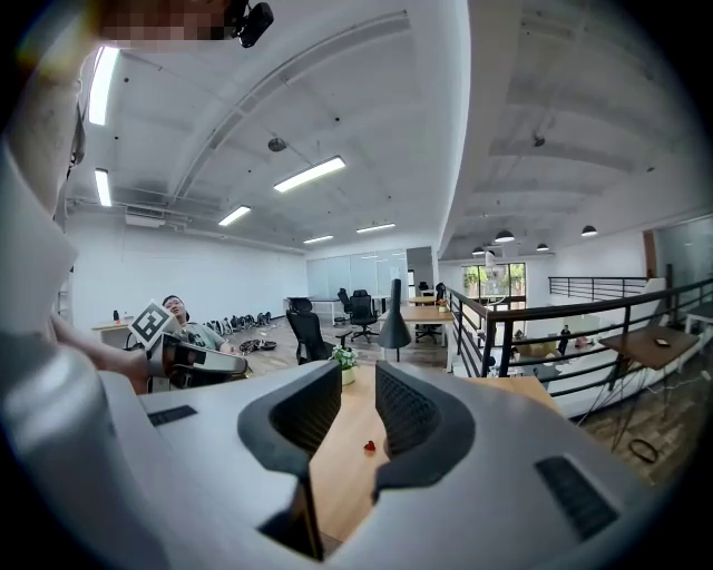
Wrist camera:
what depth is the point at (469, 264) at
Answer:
Approximately 5.470 metres.
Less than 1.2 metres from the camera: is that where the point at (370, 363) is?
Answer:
No.
